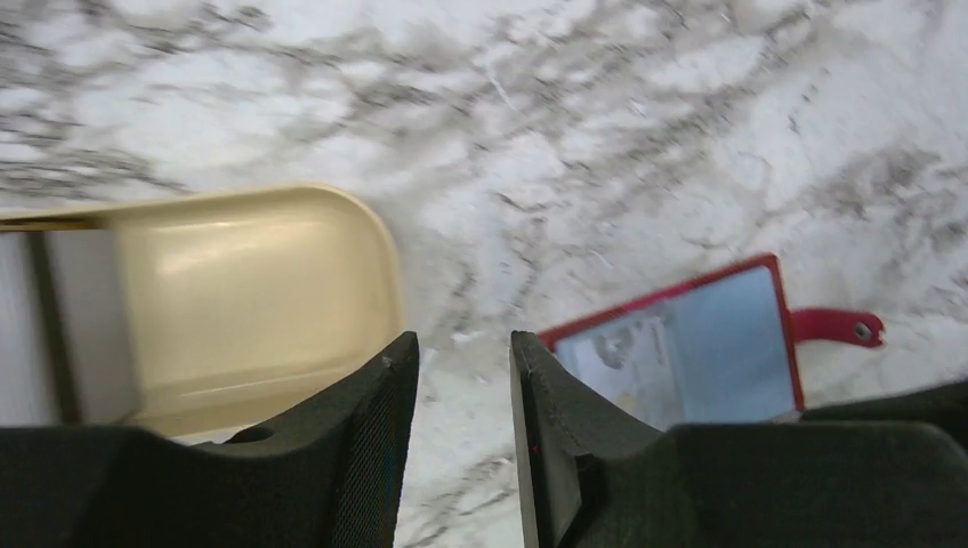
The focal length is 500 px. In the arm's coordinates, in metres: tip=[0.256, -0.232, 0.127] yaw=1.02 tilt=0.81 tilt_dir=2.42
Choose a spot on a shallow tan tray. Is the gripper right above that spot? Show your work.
Shallow tan tray: pixel (260, 268)
Spot straight below the gripper: (434, 297)
Offset right in the picture ≈ -0.087 m
Offset up in the picture ≈ 0.016 m
Picture right, in the arm's axes = (cos(yaw), sin(yaw)) = (cos(1.02), sin(1.02)) = (0.523, 0.852)
Picture up, in the arm's axes = (-sin(yaw), cos(yaw)) = (-0.852, 0.523)
Move = offset right * picture right + offset up * picture up = -0.087 * (0.523, 0.852) + 0.016 * (-0.852, 0.523) = (-0.059, -0.066) m
Goal = tip + move = (0.256, -0.232) + (-0.059, -0.066) = (0.197, -0.298) m
Distance to move = sqrt((-0.059)^2 + (-0.066)^2) = 0.089 m
Lined up (within 0.02 m)? 0.089 >= 0.02, so no
